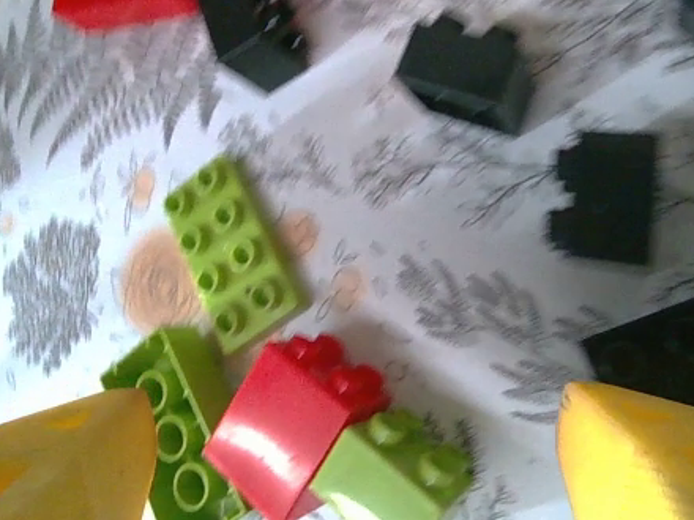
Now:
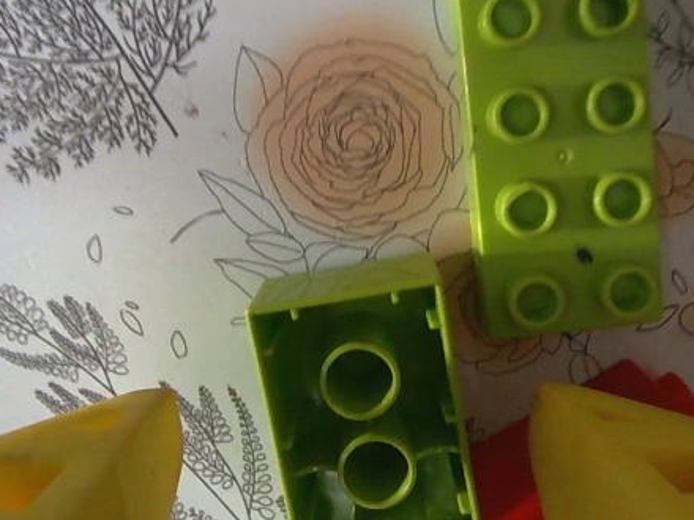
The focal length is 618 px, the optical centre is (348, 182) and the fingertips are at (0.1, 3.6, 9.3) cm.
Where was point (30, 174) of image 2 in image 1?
[51, 369]
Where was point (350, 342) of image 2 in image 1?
[142, 374]
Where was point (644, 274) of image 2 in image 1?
[261, 285]
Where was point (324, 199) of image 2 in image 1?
[158, 321]
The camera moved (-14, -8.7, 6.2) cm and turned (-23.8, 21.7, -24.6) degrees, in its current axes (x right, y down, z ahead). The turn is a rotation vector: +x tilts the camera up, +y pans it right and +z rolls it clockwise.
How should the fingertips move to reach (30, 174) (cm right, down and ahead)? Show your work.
Match in image 1: (51, 369)
Lens distortion: small
With the camera's turn undone = (51, 369) rotated by (23.8, -21.7, 24.6) degrees = (-336, -124)
Parallax in x = -336 - 30 = -366 px
Pixels from centre = -336 - 348 = -684 px
Depth = (focal length * move right - pixels from centre * move ahead) / parallax = (618 * (-14) - (-684) * 6.2) / (-366) = (-8652 - (-4240.8)) / (-366) = -4411.2 / (-366) = 12.1 cm
Right of the camera = (x - centre x) * depth / focal length = (30 - 348) * 12.1 / 618 = -6.2 cm
Down from the camera = (y - centre y) * depth / focal length = (174 - 182) * 12.1 / 618 = -0.2 cm
From the fingertips = (right, down, depth) - fingertips = (-6.2, -0.2, 12.1) - (0.1, 3.6, 9.3) = (-6.3, -3.8, 2.8) cm
Between the fingers? no
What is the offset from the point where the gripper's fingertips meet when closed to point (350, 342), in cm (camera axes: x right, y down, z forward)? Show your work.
Match in image 1: (142, 374)
Lens distortion: small
With the camera's turn undone = (142, 374) rotated by (23.8, -21.7, 24.6) degrees = (-186, -57)
Parallax in x = -186 - 350 = -536 px
Pixels from centre = -186 - 348 = -534 px
Depth = (focal length * move right - pixels from centre * move ahead) / parallax = (618 * (-14) - (-534) * 6.2) / (-536) = (-8652 - (-3310.8)) / (-536) = -5341.2 / (-536) = 10.0 cm
Right of the camera = (x - centre x) * depth / focal length = (350 - 348) * 10.0 / 618 = 0.0 cm
Down from the camera = (y - centre y) * depth / focal length = (342 - 182) * 10.0 / 618 = 2.6 cm
From the fingertips = (right, down, depth) - fingertips = (0.0, 2.6, 10.0) - (0.1, 3.6, 9.3) = (-0.1, -1.0, 0.7) cm
Between the fingers? maybe
